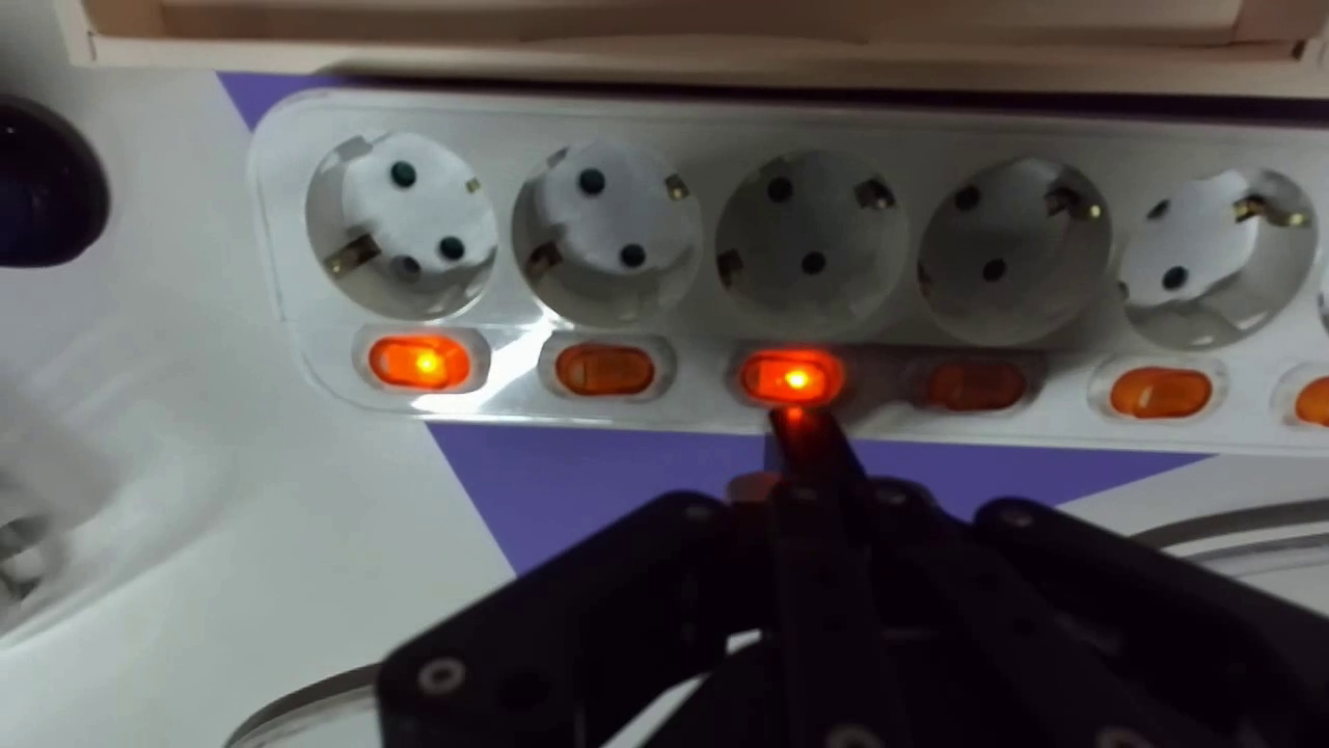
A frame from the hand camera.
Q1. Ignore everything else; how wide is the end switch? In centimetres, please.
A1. 1.3cm.

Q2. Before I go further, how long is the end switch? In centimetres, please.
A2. 2.4cm.

